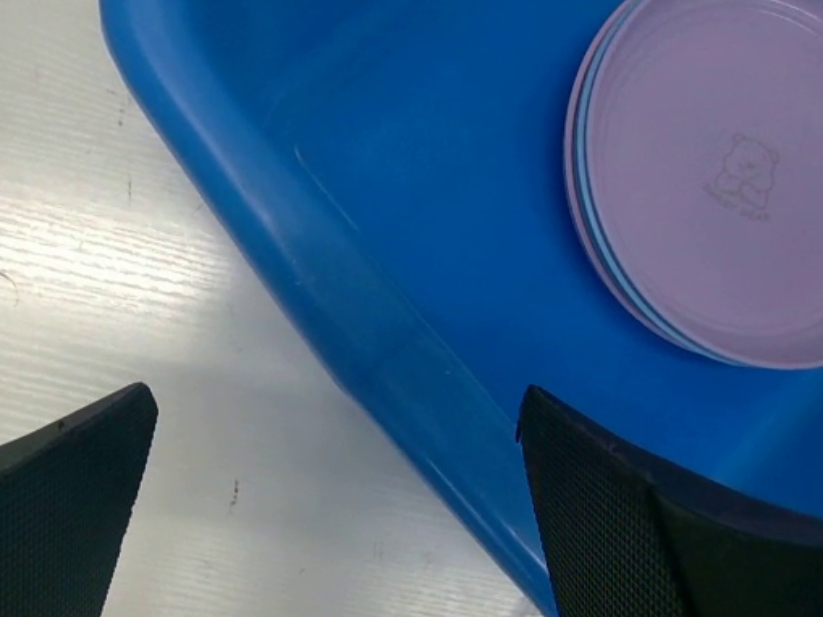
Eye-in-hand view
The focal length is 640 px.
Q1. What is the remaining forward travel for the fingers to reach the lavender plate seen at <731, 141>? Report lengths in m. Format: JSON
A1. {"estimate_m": 0.194}

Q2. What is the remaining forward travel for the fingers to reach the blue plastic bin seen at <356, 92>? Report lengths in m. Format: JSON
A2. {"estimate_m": 0.193}

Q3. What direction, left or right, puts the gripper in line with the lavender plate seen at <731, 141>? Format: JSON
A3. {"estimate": "right"}

